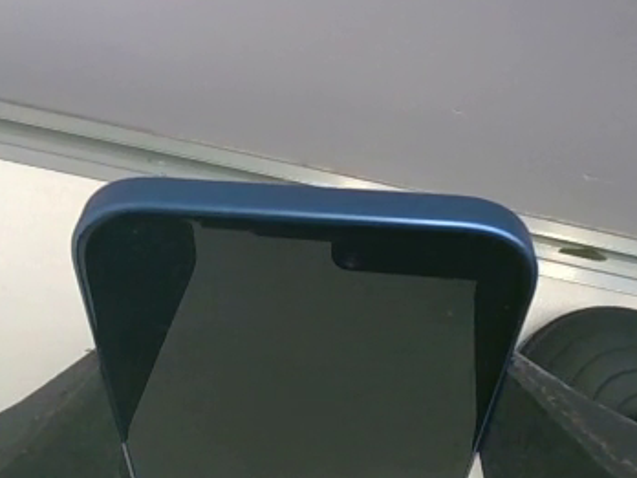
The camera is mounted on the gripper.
I want to know how far pixel <280, 193> is from the camera. Report lengths in meters. Round it. That's 0.10 m.
What's the z-distance of pixel <509, 270> from the camera? Report lengths in meters. Round it. Roughly 0.10 m from the viewpoint.
What's the length of the vector from pixel <432, 169> to pixel <453, 119>? Report lengths in meters. Round it. I get 0.04 m.
Of pixel <174, 341> and pixel <432, 169>, is the latter farther from the camera? Yes
distance from camera to pixel <136, 268>? Report lengths in meters. Round it. 0.11 m from the camera.
Estimate the true distance between pixel <509, 270> and pixel <174, 341>. Report lengths in meters. Round it. Around 0.05 m.
Distance of pixel <533, 226> from the lens? Report lengths in meters. Round it. Depth: 0.37 m.
Taking 0.8 m as the threshold, is pixel <453, 119> beyond it from the camera? No
